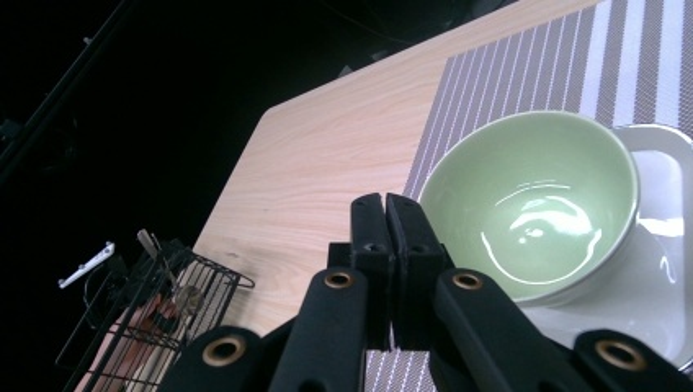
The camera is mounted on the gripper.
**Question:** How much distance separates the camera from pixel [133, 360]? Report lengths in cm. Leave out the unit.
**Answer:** 52.6

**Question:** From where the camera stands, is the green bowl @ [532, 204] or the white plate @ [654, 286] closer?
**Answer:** white plate

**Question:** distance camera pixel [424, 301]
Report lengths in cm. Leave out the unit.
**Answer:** 7.9

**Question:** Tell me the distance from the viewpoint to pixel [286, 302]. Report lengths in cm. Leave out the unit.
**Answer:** 41.2

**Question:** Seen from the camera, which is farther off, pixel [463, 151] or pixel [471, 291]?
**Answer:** pixel [463, 151]

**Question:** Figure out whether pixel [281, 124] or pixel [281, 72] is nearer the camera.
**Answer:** pixel [281, 124]

